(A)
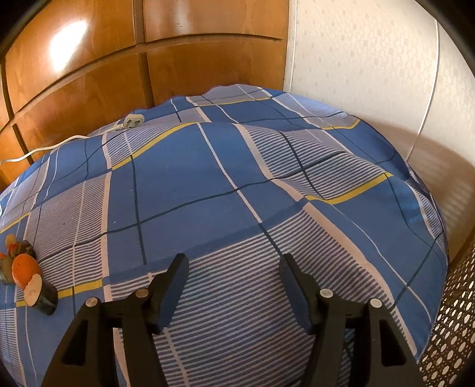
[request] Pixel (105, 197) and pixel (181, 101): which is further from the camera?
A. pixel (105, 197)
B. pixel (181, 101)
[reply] B. pixel (181, 101)
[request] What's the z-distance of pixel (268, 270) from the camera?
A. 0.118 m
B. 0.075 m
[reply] A. 0.118 m
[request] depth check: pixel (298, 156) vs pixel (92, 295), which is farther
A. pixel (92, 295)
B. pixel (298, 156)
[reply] B. pixel (298, 156)
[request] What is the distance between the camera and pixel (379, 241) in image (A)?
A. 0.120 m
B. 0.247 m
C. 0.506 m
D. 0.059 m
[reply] A. 0.120 m
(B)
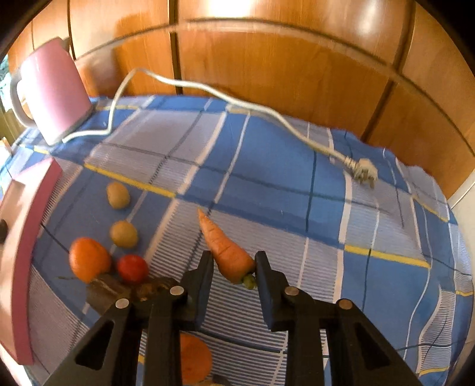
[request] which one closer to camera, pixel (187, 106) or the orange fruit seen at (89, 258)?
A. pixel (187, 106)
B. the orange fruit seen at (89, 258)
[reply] B. the orange fruit seen at (89, 258)
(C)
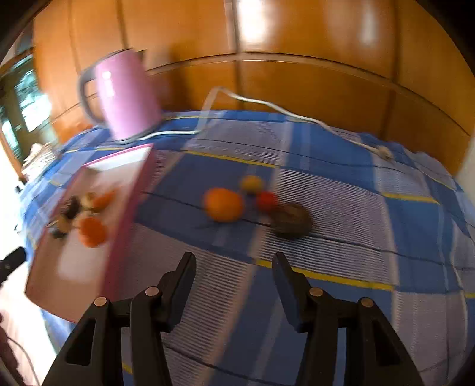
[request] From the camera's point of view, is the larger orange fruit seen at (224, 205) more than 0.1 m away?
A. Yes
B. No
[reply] A. Yes
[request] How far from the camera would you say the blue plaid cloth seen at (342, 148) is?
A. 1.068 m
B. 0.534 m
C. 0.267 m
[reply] C. 0.267 m
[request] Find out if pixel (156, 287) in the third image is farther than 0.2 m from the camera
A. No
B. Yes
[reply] A. No
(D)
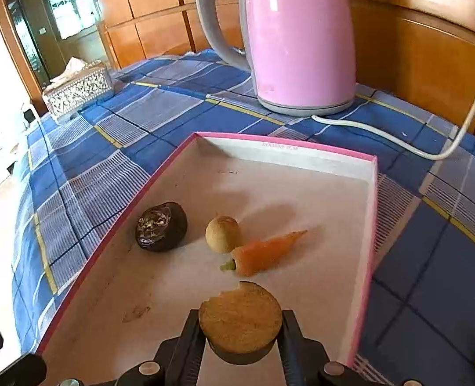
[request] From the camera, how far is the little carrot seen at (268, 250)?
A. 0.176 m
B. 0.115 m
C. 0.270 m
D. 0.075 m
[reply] A. 0.176 m
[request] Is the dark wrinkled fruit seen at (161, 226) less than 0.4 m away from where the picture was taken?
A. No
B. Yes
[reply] B. Yes
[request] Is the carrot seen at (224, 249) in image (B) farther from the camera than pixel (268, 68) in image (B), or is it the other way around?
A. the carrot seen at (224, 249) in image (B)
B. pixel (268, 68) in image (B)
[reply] B. pixel (268, 68) in image (B)
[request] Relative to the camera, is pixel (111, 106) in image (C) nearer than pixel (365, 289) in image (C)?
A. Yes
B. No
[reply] B. No
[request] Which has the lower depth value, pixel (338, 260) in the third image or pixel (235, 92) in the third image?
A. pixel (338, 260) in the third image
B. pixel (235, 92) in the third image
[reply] A. pixel (338, 260) in the third image
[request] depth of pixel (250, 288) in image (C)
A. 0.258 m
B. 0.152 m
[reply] B. 0.152 m
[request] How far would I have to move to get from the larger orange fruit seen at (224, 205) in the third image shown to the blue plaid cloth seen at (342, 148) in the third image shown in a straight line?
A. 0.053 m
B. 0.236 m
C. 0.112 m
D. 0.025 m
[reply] B. 0.236 m
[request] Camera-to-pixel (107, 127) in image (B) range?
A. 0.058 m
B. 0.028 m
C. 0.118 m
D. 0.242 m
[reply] D. 0.242 m
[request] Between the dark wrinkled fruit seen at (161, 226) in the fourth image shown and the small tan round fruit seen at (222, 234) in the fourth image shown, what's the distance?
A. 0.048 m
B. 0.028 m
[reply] A. 0.048 m
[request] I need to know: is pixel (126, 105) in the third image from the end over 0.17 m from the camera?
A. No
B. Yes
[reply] B. Yes
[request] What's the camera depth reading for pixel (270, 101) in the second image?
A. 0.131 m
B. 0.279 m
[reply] B. 0.279 m
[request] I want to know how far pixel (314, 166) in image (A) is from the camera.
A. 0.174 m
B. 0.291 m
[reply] A. 0.174 m
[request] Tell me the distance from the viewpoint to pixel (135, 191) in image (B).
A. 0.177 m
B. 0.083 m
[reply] A. 0.177 m
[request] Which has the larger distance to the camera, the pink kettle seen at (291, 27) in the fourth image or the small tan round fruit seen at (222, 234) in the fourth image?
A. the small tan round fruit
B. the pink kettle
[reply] B. the pink kettle
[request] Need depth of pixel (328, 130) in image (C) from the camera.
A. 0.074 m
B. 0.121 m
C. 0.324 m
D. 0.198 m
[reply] C. 0.324 m
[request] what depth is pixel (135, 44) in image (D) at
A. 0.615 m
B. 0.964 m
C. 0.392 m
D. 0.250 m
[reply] B. 0.964 m
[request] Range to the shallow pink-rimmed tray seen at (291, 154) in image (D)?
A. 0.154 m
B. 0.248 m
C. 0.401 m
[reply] B. 0.248 m
